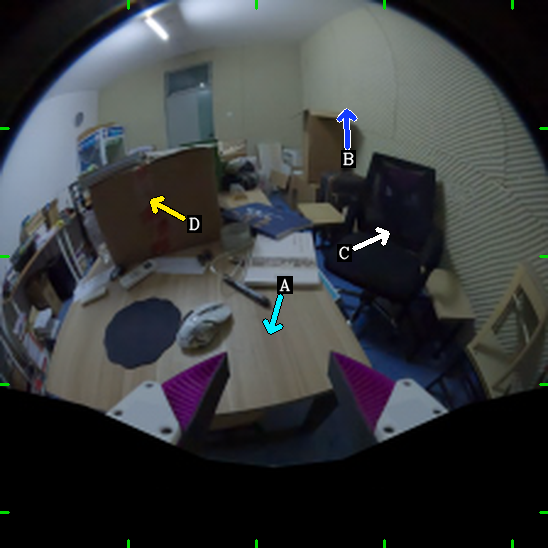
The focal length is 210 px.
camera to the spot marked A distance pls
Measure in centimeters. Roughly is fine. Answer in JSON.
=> {"estimate_cm": 40}
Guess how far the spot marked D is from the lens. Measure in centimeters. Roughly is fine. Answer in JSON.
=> {"estimate_cm": 53}
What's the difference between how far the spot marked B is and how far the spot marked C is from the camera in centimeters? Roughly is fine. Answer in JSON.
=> {"estimate_cm": 57}
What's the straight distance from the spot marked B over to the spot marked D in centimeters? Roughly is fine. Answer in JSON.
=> {"estimate_cm": 236}
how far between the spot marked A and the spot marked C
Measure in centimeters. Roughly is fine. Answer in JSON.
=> {"estimate_cm": 115}
